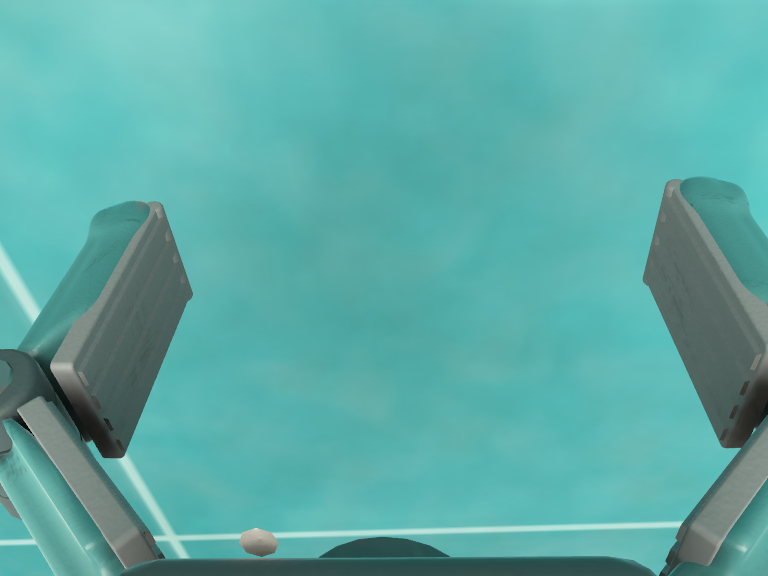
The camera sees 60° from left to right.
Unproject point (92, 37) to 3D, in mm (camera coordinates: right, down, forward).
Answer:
(-93, -80, 212)

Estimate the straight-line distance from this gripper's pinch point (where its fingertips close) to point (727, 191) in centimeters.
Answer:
5.9

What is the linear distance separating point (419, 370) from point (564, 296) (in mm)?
76

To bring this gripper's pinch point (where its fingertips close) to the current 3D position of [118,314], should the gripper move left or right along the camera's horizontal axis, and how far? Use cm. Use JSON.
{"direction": "left", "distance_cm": 5.0}

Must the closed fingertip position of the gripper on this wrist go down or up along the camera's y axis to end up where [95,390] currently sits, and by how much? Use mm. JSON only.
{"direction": "down", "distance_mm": 26}

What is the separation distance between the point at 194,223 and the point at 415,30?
0.372 feet

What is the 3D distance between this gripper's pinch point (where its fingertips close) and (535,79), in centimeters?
11.0

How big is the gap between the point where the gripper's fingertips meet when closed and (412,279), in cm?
14.0

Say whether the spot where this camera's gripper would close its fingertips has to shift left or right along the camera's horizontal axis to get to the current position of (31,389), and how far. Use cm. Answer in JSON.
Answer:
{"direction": "left", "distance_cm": 5.6}

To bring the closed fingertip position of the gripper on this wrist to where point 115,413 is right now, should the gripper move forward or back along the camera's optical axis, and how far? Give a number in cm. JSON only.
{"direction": "back", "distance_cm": 2.6}

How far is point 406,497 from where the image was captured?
1.261 feet

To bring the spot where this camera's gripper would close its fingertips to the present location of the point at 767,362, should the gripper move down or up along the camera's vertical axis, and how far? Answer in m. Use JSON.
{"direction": "down", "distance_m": 0.021}

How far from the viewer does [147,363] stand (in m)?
0.12

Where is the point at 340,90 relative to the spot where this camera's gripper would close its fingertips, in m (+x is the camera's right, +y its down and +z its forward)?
(-0.020, -0.056, 0.086)

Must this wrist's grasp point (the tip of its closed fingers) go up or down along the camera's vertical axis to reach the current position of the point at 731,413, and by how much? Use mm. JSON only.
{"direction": "down", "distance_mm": 30}

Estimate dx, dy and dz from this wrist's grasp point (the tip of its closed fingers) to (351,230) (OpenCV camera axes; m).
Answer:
(-0.018, -0.012, 0.124)

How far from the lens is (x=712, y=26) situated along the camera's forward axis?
20.5 centimetres

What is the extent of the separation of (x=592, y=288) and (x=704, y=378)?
6.62 inches

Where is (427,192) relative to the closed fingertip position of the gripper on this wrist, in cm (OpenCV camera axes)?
(1.1, -2.5, 11.1)

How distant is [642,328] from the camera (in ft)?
0.95
